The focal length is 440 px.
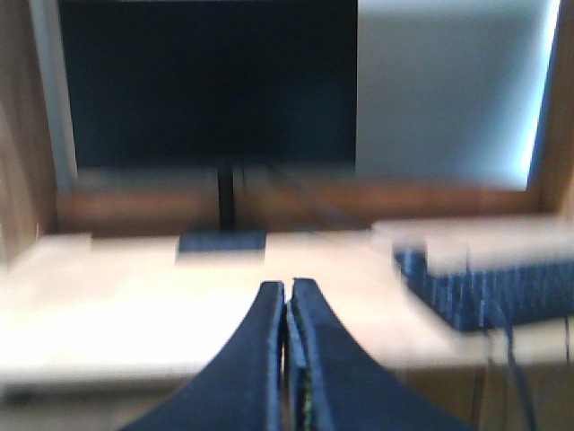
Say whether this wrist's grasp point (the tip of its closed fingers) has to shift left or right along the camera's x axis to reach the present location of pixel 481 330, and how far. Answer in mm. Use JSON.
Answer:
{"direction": "right", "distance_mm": 254}

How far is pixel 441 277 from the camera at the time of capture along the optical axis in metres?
0.686

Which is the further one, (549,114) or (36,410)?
(549,114)

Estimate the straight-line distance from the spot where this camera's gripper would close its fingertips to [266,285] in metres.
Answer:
0.011

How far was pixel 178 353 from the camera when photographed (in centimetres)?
56.8

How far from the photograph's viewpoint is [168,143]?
88.0cm

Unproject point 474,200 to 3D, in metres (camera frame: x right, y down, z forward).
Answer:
(0.466, 0.001, 1.115)

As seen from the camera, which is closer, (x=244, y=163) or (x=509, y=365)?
(x=509, y=365)

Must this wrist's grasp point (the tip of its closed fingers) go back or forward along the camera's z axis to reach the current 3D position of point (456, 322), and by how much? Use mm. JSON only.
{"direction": "forward", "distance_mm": 469}

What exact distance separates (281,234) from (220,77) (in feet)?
1.189

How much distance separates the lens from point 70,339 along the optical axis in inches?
23.54

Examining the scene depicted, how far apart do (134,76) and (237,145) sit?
23.0 centimetres

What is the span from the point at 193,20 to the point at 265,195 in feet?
1.363

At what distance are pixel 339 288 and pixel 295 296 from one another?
64.4 cm

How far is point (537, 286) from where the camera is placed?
66.9cm

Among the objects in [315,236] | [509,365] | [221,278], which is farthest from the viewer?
[315,236]

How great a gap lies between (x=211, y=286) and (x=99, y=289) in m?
0.184

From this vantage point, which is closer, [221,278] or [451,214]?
[221,278]

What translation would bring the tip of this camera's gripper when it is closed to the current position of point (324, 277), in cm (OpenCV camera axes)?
(6.4, 10.4, 65.7)

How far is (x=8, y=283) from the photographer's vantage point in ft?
2.519

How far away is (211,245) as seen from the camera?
36.12 inches

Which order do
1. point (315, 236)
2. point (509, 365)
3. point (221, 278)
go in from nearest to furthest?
1. point (509, 365)
2. point (221, 278)
3. point (315, 236)

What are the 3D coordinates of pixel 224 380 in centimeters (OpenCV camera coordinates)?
(-1.0, 2.9, 7.3)

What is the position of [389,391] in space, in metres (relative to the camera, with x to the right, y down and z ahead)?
(0.016, 0.031, 0.072)

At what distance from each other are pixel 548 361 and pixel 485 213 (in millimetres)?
587

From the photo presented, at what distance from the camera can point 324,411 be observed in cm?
6.7

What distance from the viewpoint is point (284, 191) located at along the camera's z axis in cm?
106.8
